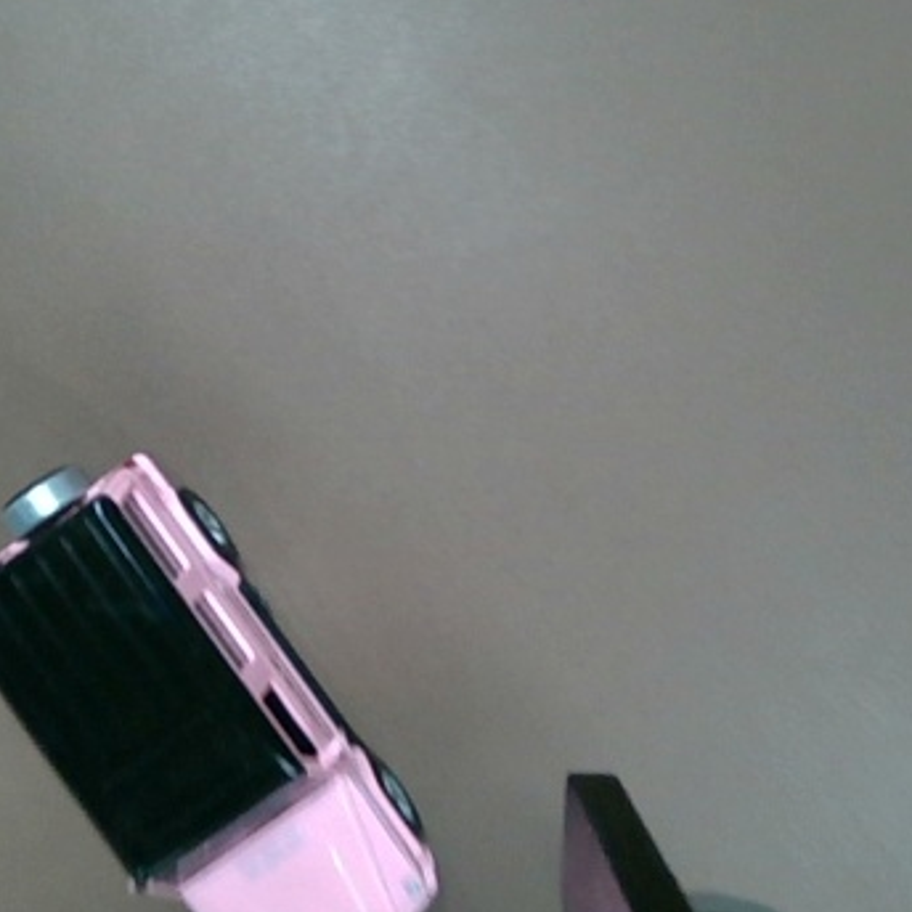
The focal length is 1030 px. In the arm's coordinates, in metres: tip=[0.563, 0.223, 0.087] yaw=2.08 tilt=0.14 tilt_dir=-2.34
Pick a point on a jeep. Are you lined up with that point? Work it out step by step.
Jeep: at (200, 727)
Spot straight below the gripper: (290, 730)
Error right in the picture ≈ -0.017 m
Error up in the picture ≈ 0.001 m
Picture right, in the arm's axes = (cos(yaw), sin(yaw)) = (cos(2.08), sin(2.08)) = (-0.487, 0.873)
Picture up, in the arm's axes = (-sin(yaw), cos(yaw)) = (-0.873, -0.487)
Move = error right × picture right + error up × picture up = -0.017 × (-0.487, 0.873) + 0.001 × (-0.873, -0.487) = (0.007, -0.015) m
Target = tip + move = (0.563, 0.223) + (0.007, -0.015) = (0.570, 0.208) m
Length of the move = √(0.007² + (-0.015)²) = 0.017 m
Lined up (within 0.02 m)? 0.017 < 0.02, so yes
